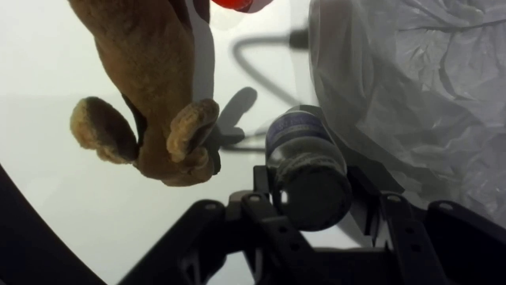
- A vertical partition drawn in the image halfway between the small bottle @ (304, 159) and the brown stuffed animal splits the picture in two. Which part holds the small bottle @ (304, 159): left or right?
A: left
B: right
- B: right
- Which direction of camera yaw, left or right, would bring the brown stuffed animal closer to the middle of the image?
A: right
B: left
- B: left
